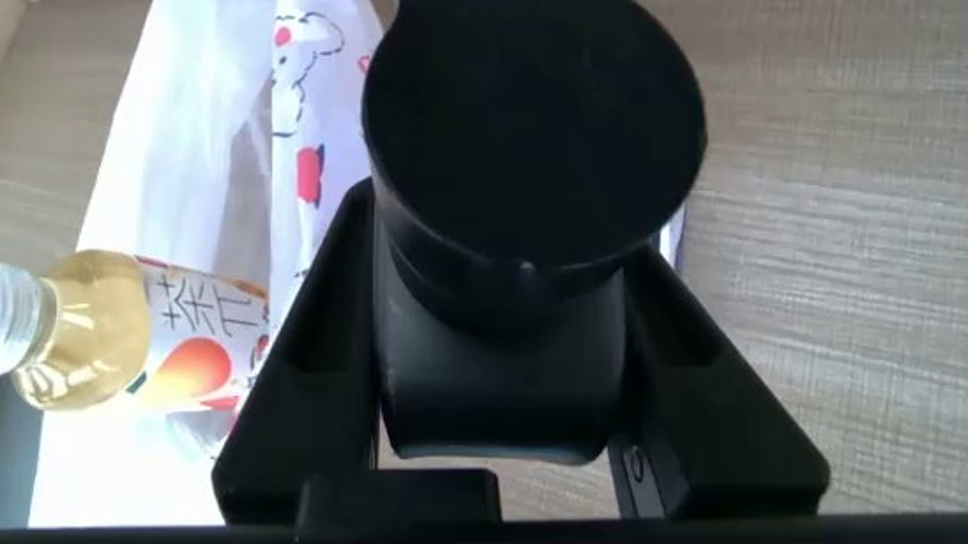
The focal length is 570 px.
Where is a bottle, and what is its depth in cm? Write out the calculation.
Location: (126, 331)
Edges: (91, 407), (94, 252)
Span in the image = sqrt((94 - 91)**2 + (407 - 252)**2) = 155 px
Physical span ~ 6.5 cm
Depth = focal length * physical span / span in the image = 570 * 6.5 / 155 = 23.9 cm
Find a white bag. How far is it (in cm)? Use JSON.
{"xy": [226, 172], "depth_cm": 37.6}
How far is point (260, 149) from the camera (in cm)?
39.4
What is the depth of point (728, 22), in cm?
28.4
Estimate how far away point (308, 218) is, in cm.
26.8
